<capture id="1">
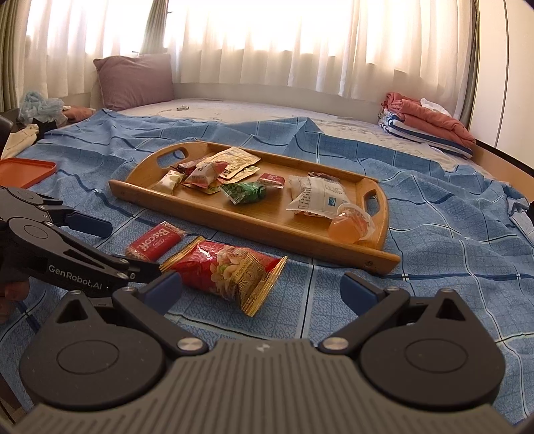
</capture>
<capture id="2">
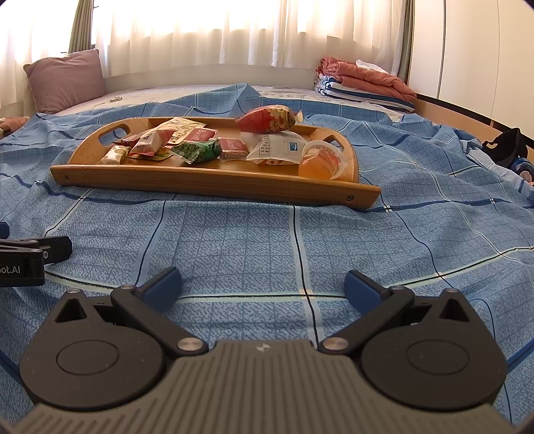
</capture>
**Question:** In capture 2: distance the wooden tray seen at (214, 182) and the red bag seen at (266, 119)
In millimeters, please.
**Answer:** 127

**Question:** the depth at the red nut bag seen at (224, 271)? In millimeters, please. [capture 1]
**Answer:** 178

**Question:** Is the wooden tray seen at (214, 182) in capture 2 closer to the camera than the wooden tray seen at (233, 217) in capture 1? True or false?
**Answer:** True

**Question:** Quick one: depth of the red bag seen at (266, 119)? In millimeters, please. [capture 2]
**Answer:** 302

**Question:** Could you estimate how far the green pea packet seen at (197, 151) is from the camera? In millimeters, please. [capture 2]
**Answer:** 266

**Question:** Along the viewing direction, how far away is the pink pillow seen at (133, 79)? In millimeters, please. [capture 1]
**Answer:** 1282

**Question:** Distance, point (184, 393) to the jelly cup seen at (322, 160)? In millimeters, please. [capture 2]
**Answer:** 232

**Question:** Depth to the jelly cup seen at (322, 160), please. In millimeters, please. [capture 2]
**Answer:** 241

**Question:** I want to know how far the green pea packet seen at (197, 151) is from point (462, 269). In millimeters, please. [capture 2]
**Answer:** 287

